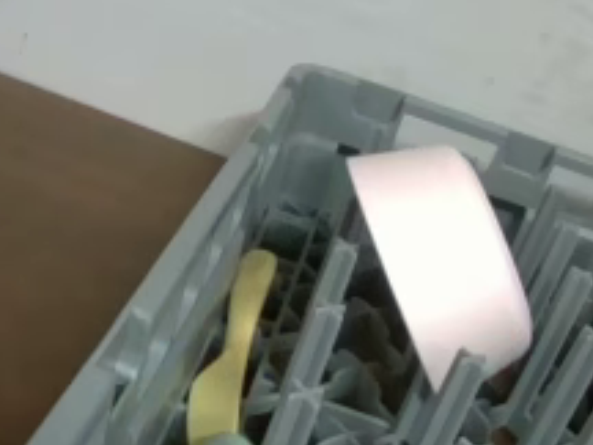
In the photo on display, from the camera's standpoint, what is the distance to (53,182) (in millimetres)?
538

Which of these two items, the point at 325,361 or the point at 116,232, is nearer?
the point at 325,361

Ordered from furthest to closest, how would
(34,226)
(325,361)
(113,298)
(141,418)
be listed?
(34,226), (113,298), (325,361), (141,418)

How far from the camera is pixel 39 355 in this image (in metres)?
0.392

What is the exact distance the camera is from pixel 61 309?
16.87 inches

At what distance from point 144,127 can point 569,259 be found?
310 millimetres

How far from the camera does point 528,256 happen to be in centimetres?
55.7

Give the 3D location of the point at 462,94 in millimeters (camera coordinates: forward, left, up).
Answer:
(594, -109, 84)

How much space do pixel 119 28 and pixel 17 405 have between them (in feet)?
1.139

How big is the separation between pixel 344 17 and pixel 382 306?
227 millimetres

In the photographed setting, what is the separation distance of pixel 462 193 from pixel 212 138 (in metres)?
0.295

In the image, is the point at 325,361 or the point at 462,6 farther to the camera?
the point at 462,6

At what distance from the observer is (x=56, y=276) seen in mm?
451

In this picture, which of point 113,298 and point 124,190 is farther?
point 124,190

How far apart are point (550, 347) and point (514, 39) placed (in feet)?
0.782

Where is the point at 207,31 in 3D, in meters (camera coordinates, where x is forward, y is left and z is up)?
(0.619, 0.062, 0.131)

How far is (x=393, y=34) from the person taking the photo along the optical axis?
590 mm

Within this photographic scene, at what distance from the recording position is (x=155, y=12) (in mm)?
623

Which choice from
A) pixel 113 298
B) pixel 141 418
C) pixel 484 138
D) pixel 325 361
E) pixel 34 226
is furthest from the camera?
pixel 484 138

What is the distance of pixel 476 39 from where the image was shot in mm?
580

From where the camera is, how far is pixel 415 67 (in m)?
0.595

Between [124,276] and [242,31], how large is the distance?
22.1 centimetres

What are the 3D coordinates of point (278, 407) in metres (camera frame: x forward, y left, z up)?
(0.373, 0.008, -0.078)
